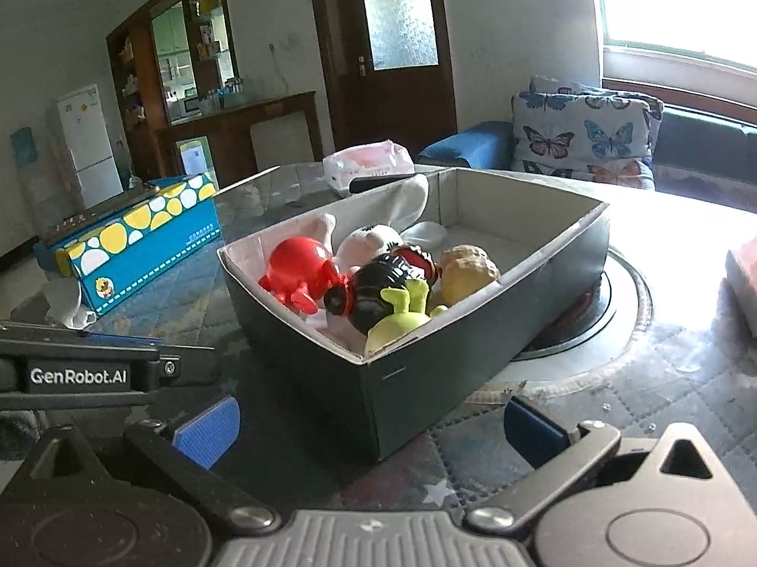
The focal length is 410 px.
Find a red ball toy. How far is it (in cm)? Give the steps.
Pixel: (302, 269)
Edges: (273, 250), (324, 293)
Apparent size = √((324 - 273)² + (293 - 250)²) = 67 px
Physical size ≈ 4.7 cm
Depth = focal length · physical size / apparent size = 410 · 4.7 / 67 = 28.8 cm
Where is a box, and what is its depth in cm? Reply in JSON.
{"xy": [409, 371], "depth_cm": 18.4}
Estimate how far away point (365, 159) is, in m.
0.575
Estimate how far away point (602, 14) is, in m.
1.773
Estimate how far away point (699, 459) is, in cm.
6.1
